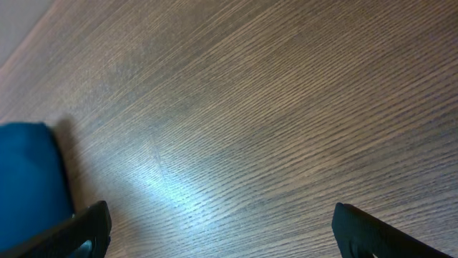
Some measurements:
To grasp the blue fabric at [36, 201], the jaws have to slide left.
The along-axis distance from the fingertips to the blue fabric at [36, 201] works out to 122 millimetres.
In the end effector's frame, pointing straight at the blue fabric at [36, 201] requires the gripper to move down.
